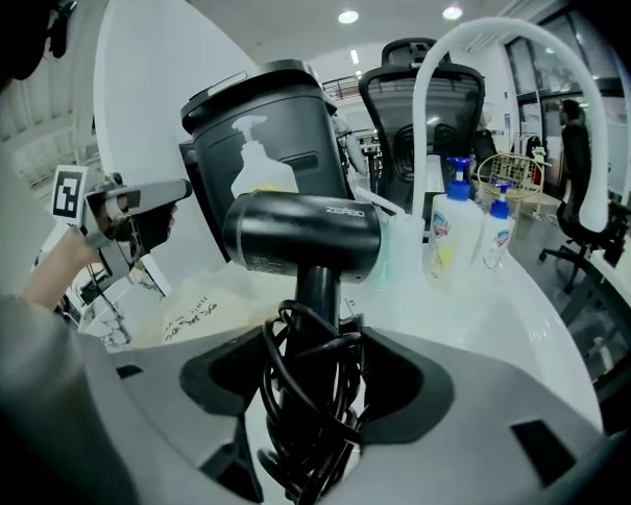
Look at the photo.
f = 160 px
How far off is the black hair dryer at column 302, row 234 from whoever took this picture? Approx. 10.2 cm.
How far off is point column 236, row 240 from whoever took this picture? Approx. 10.4 cm.
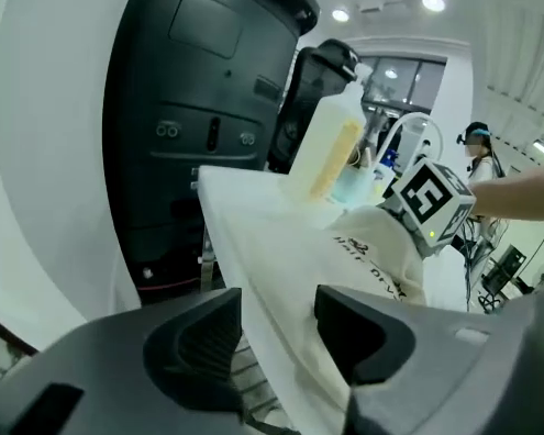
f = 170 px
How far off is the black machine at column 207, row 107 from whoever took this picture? Approx. 32.3 cm.
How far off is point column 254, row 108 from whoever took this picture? Approx. 40.9 cm.
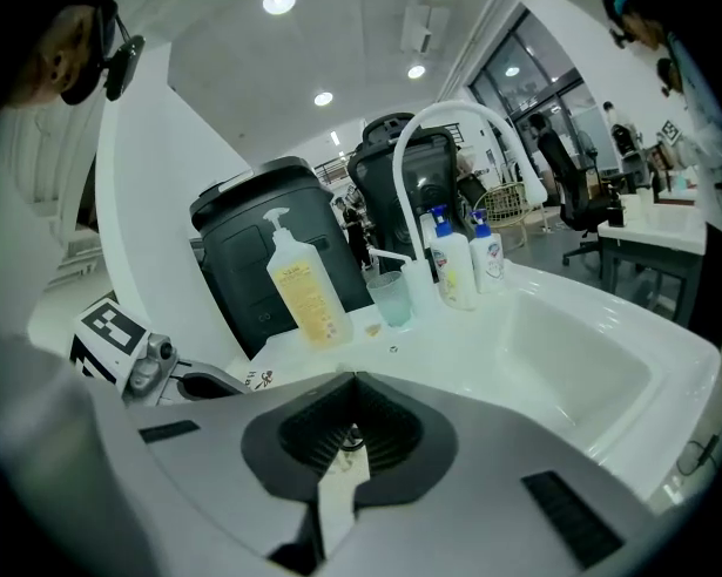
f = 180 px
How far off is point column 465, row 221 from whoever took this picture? Approx. 79.5 cm.
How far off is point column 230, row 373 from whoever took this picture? Approx. 47.8 cm.
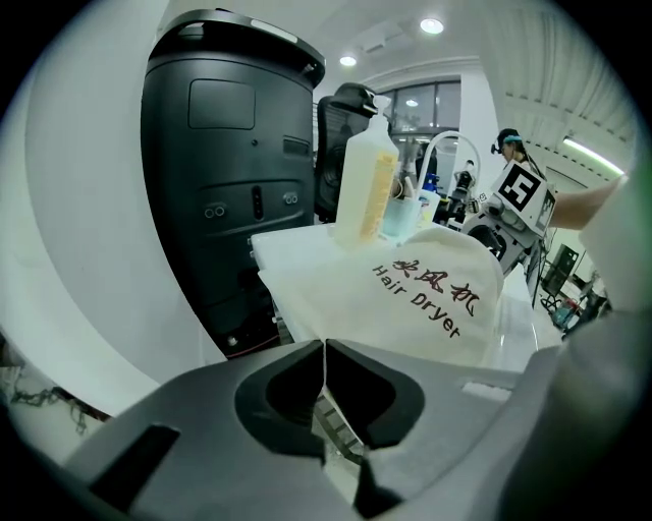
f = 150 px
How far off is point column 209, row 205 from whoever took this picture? Approx. 29.0 cm.
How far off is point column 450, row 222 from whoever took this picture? Approx. 88.8 cm.
